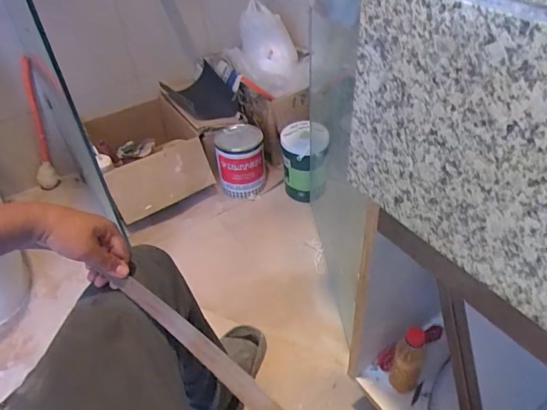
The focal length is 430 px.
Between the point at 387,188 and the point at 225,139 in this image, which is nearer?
the point at 387,188

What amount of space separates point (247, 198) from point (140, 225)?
378 mm

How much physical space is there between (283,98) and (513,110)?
128.1 centimetres

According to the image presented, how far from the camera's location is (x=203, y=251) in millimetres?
1349

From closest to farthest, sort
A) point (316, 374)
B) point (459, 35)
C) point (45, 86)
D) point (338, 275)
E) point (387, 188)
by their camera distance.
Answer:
point (459, 35) → point (387, 188) → point (316, 374) → point (338, 275) → point (45, 86)

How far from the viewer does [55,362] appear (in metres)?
0.52

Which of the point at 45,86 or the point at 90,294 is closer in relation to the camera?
the point at 90,294

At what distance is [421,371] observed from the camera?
0.84 metres

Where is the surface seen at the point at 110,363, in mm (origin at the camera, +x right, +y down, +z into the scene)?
(-196, 191, 521)

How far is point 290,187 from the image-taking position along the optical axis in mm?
1506

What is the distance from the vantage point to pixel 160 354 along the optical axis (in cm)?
52.7

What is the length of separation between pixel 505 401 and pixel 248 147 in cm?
100.7

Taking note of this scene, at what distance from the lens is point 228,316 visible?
1.18 m

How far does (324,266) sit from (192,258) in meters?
0.40

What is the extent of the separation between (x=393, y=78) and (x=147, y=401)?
433 millimetres

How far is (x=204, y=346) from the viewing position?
0.52 metres

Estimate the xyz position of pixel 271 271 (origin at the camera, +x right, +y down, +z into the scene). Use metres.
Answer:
(-0.006, 0.200, 1.284)

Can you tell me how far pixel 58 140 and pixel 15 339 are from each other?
0.71 metres

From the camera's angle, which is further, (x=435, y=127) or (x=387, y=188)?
(x=387, y=188)

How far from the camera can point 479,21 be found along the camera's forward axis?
293mm

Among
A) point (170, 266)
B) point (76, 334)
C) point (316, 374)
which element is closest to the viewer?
point (76, 334)

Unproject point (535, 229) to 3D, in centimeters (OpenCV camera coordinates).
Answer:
(19.8, 1.8, 32.6)

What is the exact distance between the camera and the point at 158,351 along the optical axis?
52.8 centimetres
